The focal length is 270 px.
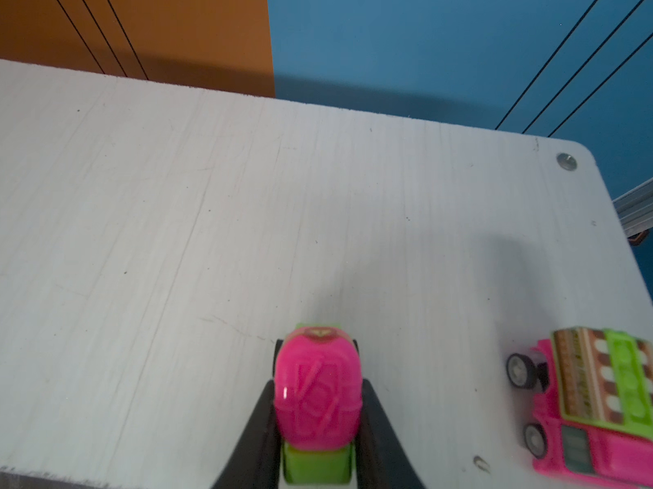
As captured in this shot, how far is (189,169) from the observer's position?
0.511 feet

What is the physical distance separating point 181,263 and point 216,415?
0.066 m

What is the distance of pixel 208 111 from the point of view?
0.175 metres

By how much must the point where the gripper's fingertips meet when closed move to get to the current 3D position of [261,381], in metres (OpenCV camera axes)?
(-0.023, 0.006, 0.020)

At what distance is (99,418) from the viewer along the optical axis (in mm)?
106

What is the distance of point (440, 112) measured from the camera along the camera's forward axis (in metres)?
0.385

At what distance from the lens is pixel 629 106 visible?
1.106 feet

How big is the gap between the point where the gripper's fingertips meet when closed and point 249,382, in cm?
3.5

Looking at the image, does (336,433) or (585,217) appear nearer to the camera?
(336,433)

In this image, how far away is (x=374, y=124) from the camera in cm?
18.1

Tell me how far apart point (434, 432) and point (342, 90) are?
1.247 ft

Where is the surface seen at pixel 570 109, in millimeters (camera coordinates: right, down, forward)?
(309, -161, 353)

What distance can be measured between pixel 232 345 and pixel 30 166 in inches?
6.02

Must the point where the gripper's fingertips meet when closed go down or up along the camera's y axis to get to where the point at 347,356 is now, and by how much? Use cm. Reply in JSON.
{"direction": "up", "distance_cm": 1.8}

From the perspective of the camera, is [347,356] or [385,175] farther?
[385,175]

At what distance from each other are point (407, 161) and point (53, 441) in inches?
8.06

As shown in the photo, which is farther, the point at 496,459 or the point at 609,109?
the point at 609,109

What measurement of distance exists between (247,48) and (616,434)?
43.5 cm

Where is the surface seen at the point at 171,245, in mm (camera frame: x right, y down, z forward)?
(-78, 0, 137)

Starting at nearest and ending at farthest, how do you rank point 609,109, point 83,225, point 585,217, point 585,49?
point 83,225, point 585,217, point 585,49, point 609,109

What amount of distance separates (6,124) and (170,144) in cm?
10.0

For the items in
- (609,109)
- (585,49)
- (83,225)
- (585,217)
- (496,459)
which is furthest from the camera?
(609,109)

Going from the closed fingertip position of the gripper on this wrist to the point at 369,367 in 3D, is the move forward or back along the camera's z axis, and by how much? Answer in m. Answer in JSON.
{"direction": "forward", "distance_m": 0.026}

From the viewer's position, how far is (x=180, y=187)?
0.151 meters

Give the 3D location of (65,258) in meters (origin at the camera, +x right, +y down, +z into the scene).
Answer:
(-0.127, 0.006, 0.130)

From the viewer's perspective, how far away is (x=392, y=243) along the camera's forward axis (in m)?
0.147

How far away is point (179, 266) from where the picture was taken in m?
0.133
